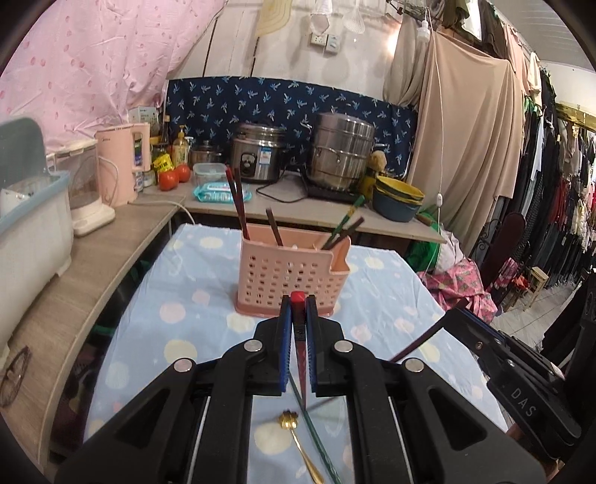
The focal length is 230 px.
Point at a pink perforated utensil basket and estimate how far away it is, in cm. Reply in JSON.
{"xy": [272, 271], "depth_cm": 34.5}
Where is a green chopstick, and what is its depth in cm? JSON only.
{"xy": [315, 437], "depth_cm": 21.4}
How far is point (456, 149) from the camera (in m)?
1.055
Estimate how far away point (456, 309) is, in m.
0.135
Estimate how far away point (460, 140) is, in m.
1.020
